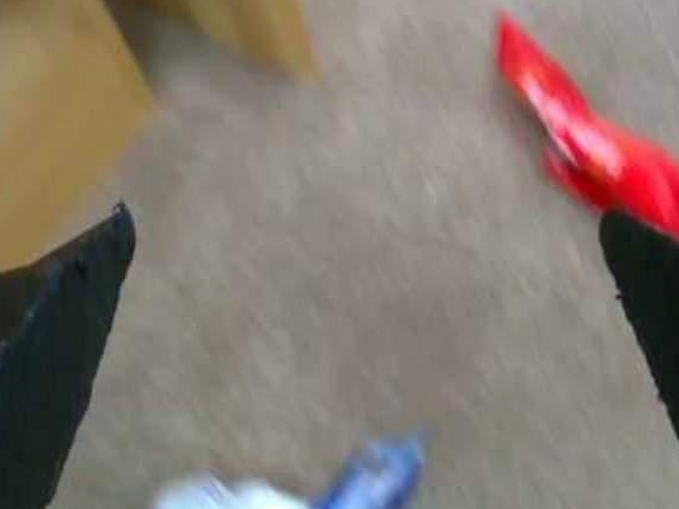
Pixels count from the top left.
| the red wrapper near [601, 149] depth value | 42.1 cm |
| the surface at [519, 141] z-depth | 47.6 cm |
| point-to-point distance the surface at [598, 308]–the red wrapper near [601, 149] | 8.8 cm |
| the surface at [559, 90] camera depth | 44.9 cm |
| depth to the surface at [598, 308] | 40.6 cm |
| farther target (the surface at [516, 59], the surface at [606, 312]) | The surface at [516, 59] |
